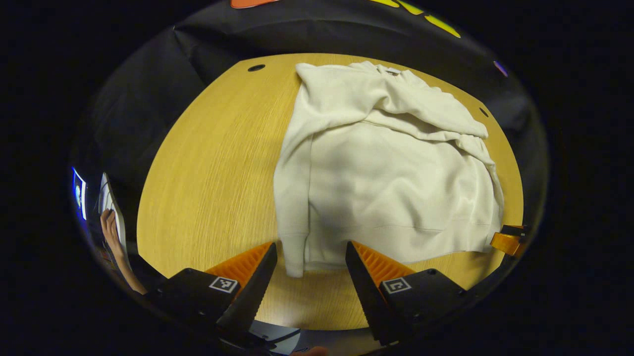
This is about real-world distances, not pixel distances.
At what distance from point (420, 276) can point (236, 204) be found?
7.26 inches

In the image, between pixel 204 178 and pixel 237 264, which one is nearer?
pixel 237 264

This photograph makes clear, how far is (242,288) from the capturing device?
62 mm

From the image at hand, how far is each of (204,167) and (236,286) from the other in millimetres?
181

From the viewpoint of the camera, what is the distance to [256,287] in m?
0.07

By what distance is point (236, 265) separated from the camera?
8.7 cm

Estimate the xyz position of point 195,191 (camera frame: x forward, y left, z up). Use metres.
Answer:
(0.165, 0.158, -0.013)

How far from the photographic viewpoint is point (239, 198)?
0.16m

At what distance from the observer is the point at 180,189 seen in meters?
0.17

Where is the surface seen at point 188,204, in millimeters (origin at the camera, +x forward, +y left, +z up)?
(159, 168, -34)

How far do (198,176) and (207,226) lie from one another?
0.256ft

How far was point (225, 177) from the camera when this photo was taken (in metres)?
0.17

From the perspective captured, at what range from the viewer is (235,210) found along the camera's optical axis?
0.16 metres

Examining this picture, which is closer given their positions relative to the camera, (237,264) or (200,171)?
(237,264)

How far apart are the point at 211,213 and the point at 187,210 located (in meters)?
0.04

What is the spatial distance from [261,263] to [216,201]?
0.363 ft

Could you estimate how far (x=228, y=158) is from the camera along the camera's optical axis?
0.593 ft

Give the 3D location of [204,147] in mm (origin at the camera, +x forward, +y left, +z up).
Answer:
(187, 165, 58)

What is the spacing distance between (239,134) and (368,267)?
226 mm

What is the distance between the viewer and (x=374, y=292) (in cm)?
6.6
